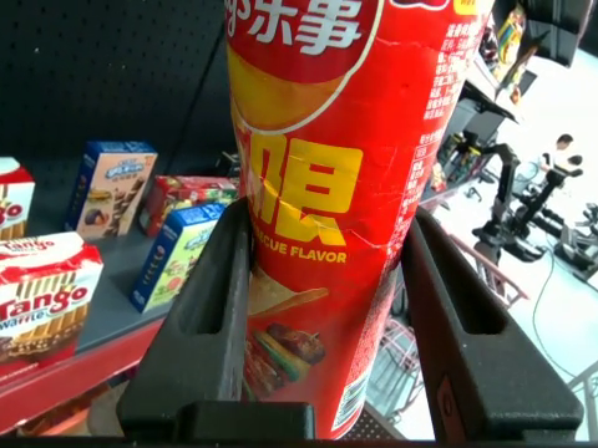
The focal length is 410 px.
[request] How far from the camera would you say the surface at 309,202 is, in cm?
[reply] ~9.2 cm
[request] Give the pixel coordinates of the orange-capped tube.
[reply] No orange-capped tube in this image
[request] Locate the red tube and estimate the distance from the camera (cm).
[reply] 324,249, 9.8 cm
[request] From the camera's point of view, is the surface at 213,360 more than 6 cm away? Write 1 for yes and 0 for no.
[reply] 1
